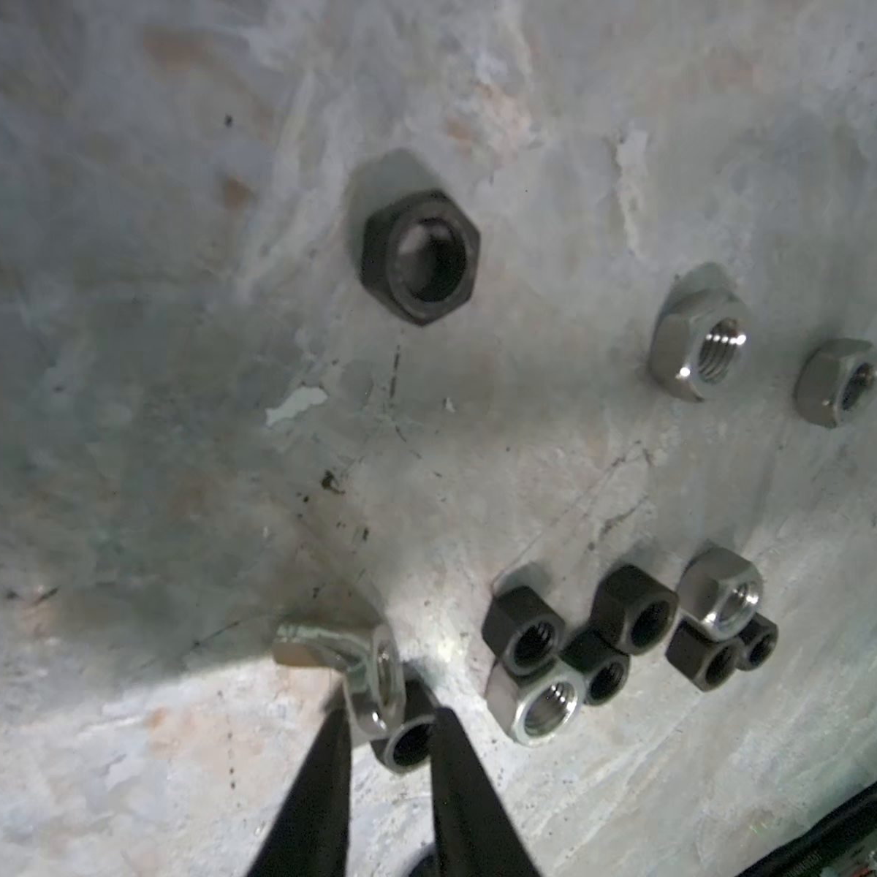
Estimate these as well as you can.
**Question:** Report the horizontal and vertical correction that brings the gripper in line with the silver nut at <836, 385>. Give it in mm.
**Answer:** 127mm to the right, 41mm up

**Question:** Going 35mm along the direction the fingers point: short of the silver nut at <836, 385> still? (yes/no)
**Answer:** yes

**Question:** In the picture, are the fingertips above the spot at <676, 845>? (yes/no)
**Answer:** yes

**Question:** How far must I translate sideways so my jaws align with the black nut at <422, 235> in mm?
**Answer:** 7mm to the right

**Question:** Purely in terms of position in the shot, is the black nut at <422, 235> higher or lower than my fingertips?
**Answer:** higher

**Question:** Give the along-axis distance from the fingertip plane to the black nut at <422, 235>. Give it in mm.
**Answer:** 30mm

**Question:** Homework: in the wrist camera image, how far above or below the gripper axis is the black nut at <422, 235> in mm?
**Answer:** 80mm up

